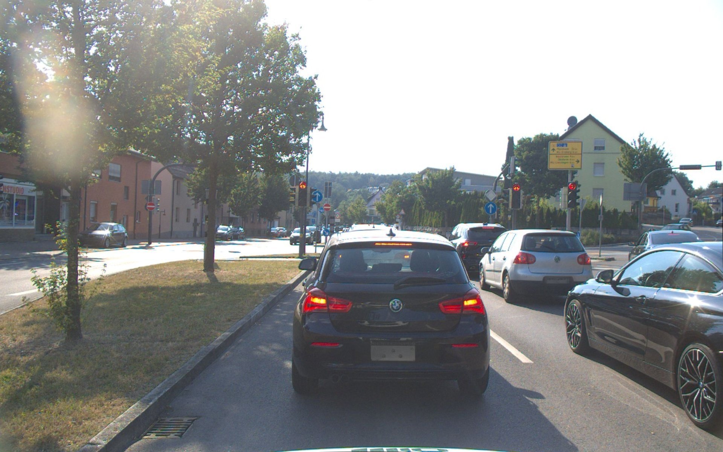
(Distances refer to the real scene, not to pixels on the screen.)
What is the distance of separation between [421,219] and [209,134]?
197ft

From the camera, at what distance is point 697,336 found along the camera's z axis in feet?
16.6

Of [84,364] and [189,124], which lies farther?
[189,124]

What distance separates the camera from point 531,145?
179ft

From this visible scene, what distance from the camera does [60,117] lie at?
611 centimetres

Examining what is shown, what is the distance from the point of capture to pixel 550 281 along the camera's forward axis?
1195 centimetres

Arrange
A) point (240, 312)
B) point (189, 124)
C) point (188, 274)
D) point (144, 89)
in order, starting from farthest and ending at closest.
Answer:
point (188, 274) > point (189, 124) > point (240, 312) > point (144, 89)

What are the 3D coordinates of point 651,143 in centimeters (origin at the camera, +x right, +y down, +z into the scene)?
(2678, -705, 5731)

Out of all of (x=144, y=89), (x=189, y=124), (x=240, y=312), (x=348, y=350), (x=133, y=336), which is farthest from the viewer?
(x=189, y=124)

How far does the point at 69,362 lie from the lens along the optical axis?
5.93 meters

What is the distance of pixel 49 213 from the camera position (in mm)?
40018

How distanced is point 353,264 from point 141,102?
9.18ft

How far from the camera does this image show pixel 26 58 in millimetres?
6893

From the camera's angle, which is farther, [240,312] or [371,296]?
[240,312]

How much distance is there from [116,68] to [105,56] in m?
0.27

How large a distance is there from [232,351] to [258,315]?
7.94 feet

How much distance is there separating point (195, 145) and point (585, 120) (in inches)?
2396

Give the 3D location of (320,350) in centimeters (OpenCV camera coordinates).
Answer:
(-37, 97, 486)

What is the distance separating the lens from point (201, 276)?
635 inches

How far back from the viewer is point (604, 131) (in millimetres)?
68948

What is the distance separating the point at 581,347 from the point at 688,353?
2.44 metres

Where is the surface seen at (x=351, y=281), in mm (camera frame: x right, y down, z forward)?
(-129, 456, 4937)

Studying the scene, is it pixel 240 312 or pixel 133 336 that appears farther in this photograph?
pixel 240 312
